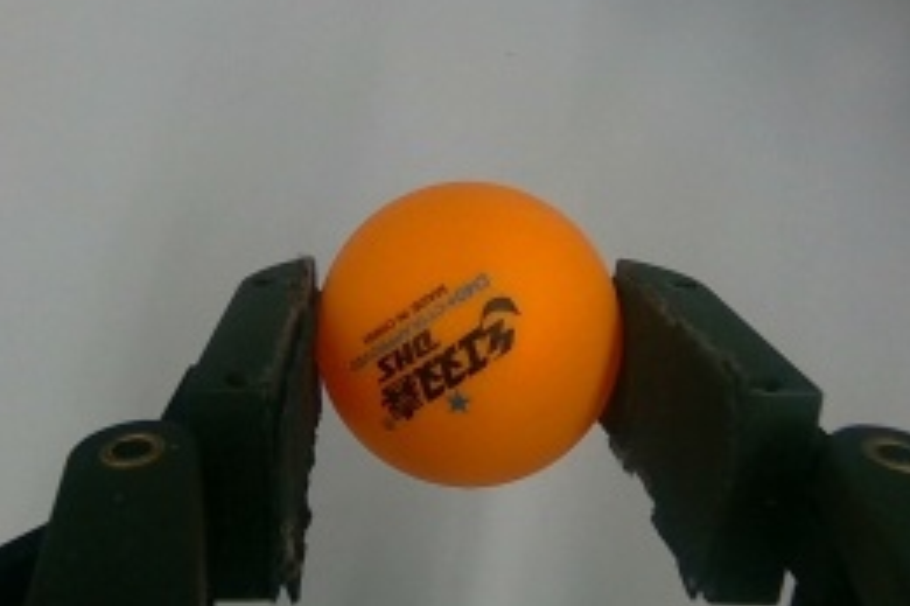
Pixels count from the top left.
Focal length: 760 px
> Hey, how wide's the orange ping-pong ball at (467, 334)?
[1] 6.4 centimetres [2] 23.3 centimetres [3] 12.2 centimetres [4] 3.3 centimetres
4
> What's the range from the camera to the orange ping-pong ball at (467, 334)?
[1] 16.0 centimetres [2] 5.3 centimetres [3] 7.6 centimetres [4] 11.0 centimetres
3
